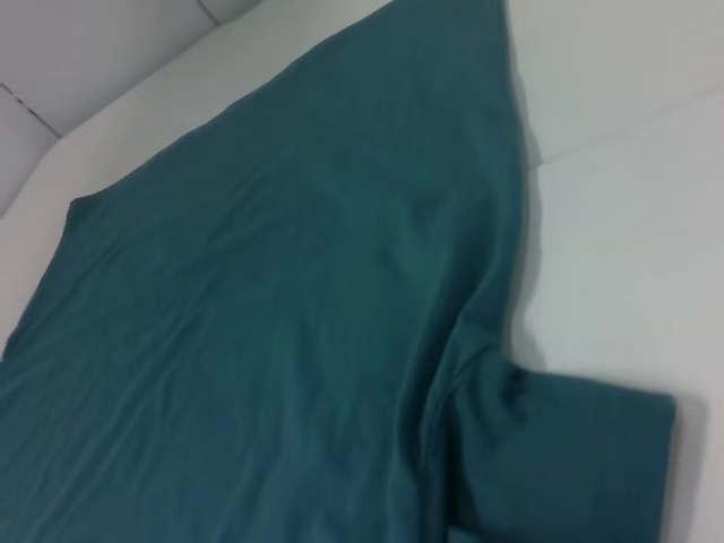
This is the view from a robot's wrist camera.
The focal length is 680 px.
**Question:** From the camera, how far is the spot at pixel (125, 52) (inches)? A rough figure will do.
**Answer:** approx. 39 in

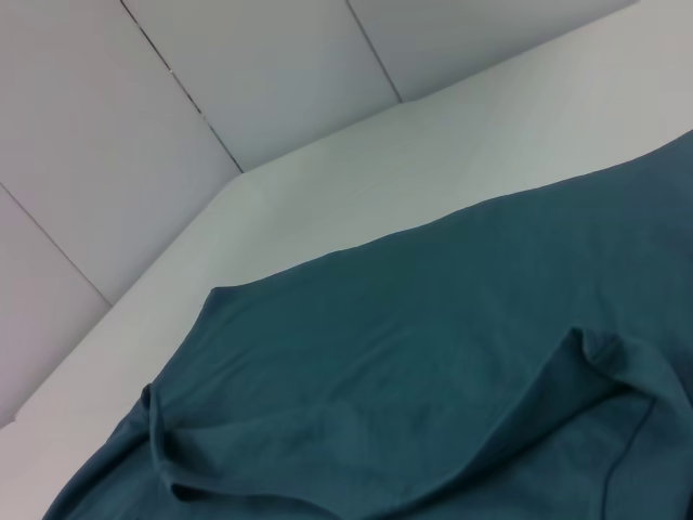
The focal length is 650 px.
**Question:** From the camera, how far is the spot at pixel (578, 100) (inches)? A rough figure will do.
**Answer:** approx. 26 in

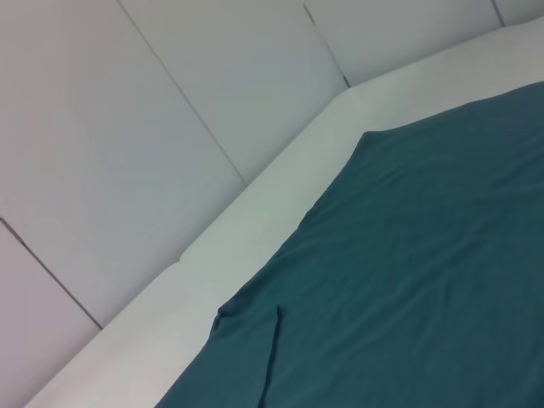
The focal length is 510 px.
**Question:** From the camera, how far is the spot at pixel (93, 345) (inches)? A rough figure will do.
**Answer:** approx. 31 in

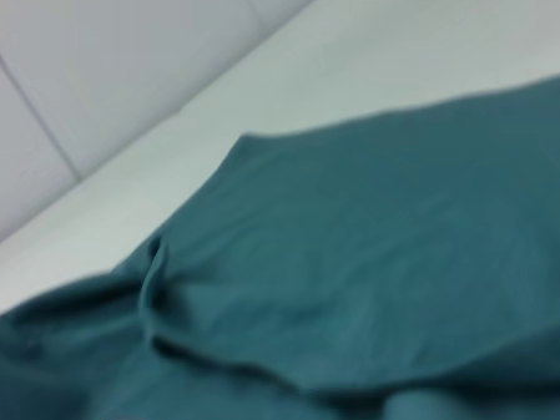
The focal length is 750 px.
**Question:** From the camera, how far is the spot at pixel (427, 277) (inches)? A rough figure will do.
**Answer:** approx. 16 in

